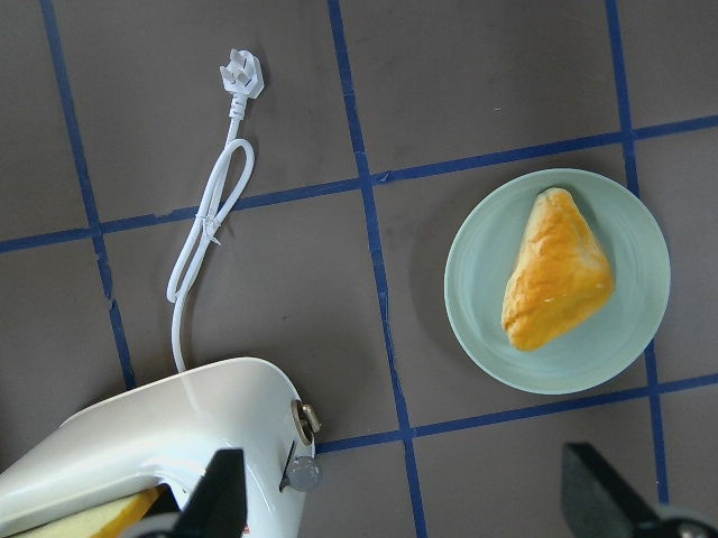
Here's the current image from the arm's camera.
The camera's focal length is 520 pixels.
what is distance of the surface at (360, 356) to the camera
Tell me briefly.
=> The depth is 486 millimeters.
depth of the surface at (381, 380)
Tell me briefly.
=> 489 millimeters from the camera.
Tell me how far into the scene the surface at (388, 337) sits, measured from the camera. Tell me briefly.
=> 485 millimeters or so.
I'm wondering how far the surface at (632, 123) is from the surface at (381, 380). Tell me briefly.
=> Roughly 327 millimeters in a straight line.
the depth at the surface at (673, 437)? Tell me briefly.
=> 502 millimeters.
